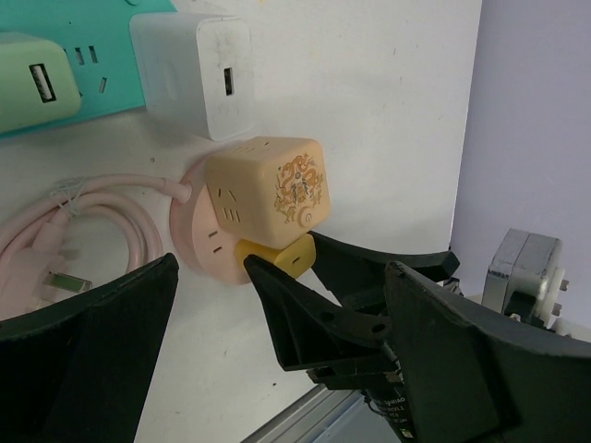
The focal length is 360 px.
<question>whats the distance gripper tips -> the pale green USB adapter
(in millimetres) No need to be exact. Say it as you would aloud.</question>
<answer>one hundred seven millimetres</answer>
<question>How distant is the teal power strip from the gripper fingertips? (in millimetres) No need to be exact. Say it as you would aloud.</question>
<answer>one hundred forty-two millimetres</answer>
<question>After a 100 millimetres push forward along its pointing axis, is the end effector still shy of the white charger block?</question>
<answer>nope</answer>
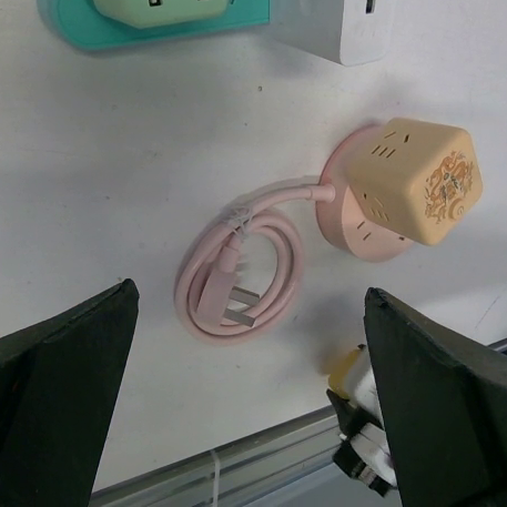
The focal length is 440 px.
<question>whats the distance gripper tips -> the plug at [143, 1]
(in millimetres) No need to be exact. Say it as you would aloud.</question>
<answer>one hundred five millimetres</answer>
